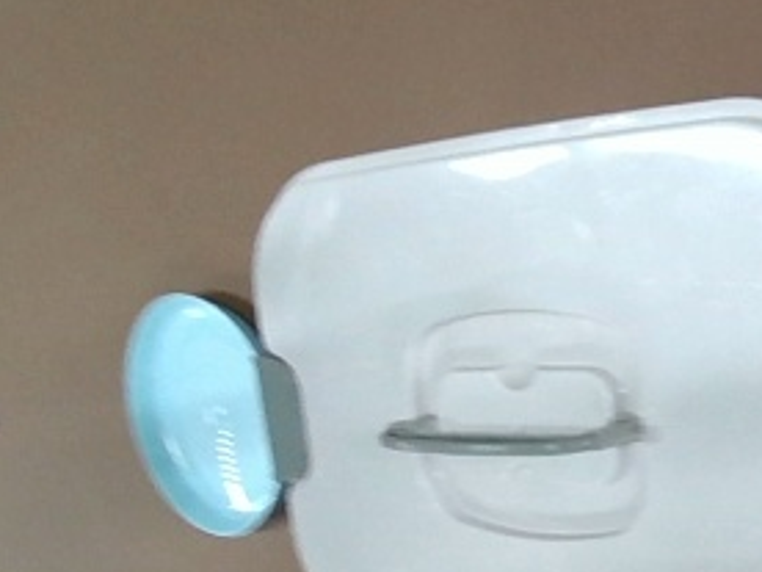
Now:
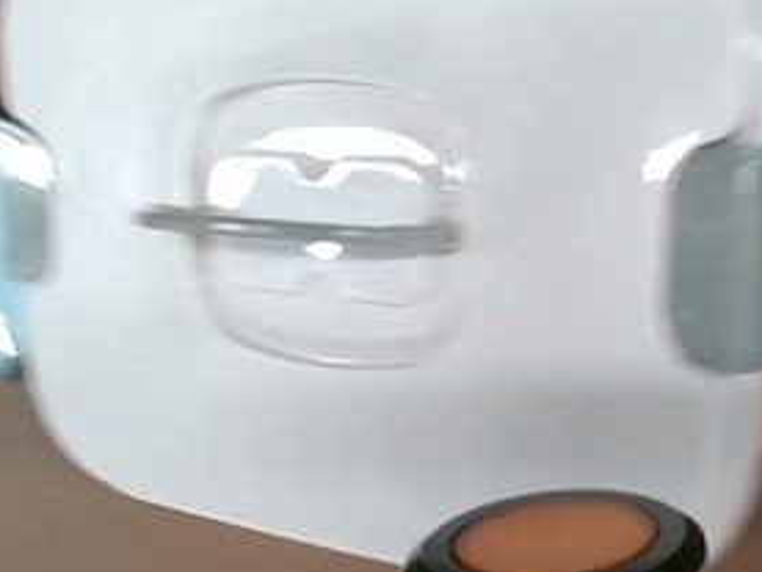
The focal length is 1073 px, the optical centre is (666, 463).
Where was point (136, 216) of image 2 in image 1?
[373, 433]
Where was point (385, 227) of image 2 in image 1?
[576, 435]
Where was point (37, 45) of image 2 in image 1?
[284, 296]
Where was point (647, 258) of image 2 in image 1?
out of view
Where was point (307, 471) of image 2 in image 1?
out of view
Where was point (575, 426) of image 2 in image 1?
out of view
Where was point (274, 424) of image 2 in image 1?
out of view
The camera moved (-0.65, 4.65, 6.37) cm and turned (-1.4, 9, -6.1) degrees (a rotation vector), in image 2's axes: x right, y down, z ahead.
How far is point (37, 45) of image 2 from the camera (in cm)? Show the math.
In image 1: (284, 296)
Lens distortion: too large to triangulate
Estimated depth ≈ 41.3 cm
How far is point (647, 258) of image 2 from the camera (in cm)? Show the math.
In image 1: out of view, so can't triangulate
Estimated depth ≈ 32.4 cm
